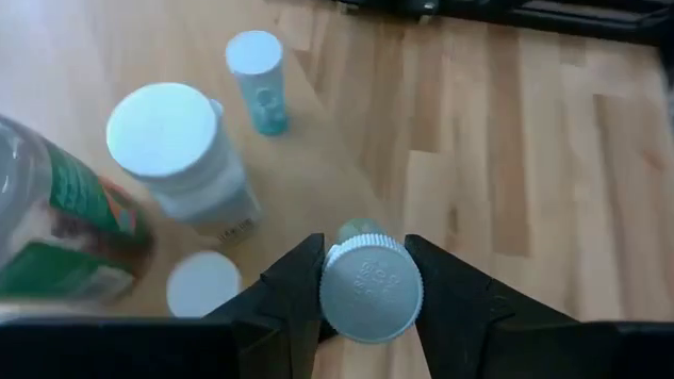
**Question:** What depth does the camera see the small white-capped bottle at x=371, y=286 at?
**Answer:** 3.3 inches

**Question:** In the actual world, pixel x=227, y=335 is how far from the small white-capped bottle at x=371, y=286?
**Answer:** 2.1 inches

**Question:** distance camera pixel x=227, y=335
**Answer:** 1.3 inches

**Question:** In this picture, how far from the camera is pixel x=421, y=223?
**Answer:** 13.8 inches

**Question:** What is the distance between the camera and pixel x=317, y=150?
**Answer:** 8.4 inches

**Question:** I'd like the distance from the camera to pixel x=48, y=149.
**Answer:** 4.9 inches

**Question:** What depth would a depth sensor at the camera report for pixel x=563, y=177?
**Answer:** 14.8 inches

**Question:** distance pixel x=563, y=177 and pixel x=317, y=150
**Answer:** 12.1 inches

